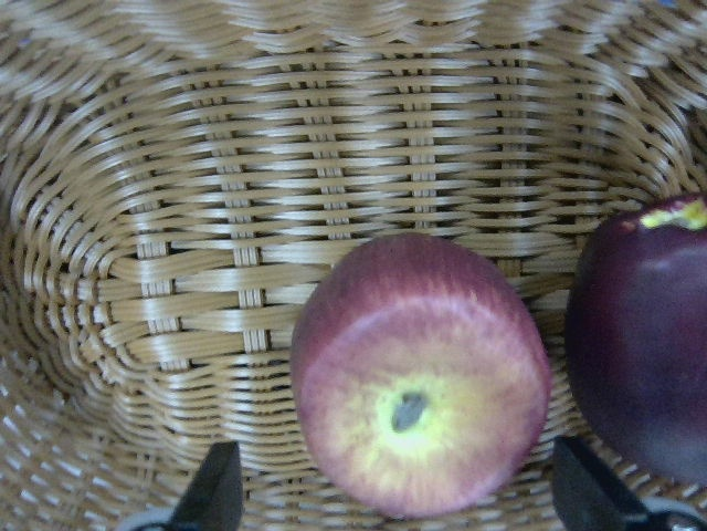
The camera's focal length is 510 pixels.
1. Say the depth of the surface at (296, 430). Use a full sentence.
The camera sees the surface at (296, 430) at a depth of 21.0 centimetres.
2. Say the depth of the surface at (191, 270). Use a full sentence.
The camera sees the surface at (191, 270) at a depth of 18.8 centimetres.
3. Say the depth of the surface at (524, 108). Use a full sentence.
The camera sees the surface at (524, 108) at a depth of 17.7 centimetres.
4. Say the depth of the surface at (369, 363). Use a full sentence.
The camera sees the surface at (369, 363) at a depth of 13.0 centimetres.
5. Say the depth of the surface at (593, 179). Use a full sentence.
The camera sees the surface at (593, 179) at a depth of 18.7 centimetres.
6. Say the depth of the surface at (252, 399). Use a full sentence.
The camera sees the surface at (252, 399) at a depth of 20.4 centimetres.
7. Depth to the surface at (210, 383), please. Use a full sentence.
The image puts the surface at (210, 383) at a depth of 20.2 centimetres.
